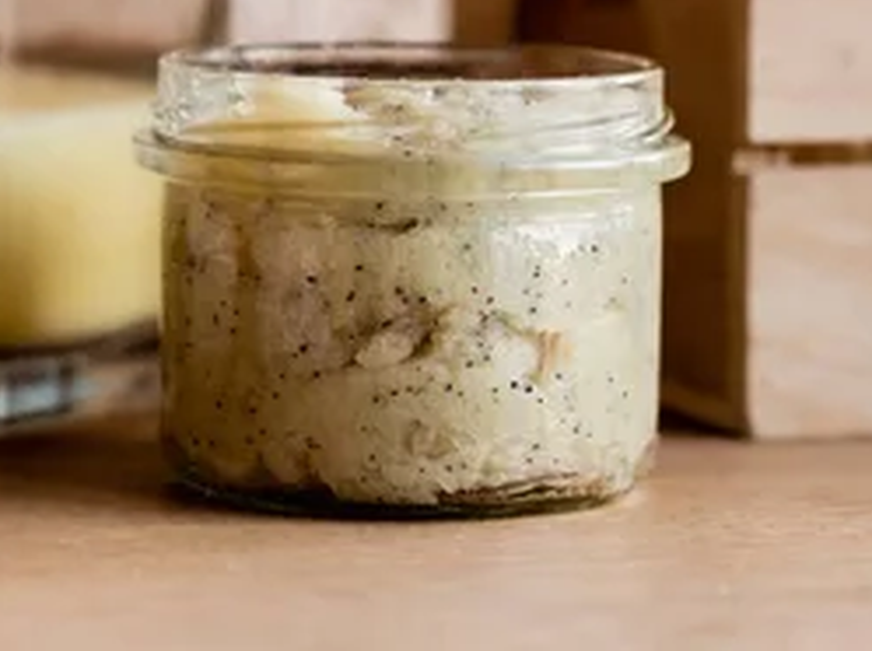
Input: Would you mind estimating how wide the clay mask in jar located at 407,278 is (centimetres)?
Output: In reality, the clay mask in jar located at 407,278 is 7.3 centimetres wide.
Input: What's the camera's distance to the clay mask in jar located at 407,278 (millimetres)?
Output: The clay mask in jar located at 407,278 lies at roughly 680 millimetres from the camera.
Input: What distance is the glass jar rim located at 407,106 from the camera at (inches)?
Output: The glass jar rim located at 407,106 appears at a camera distance of 27.1 inches.
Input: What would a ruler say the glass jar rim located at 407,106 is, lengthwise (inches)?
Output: At its longest, the glass jar rim located at 407,106 measures roughly 3.2 inches.
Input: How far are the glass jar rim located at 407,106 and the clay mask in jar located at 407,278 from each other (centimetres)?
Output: Measured in 3D, the distance from the glass jar rim located at 407,106 to the clay mask in jar located at 407,278 is 2.8 centimetres.
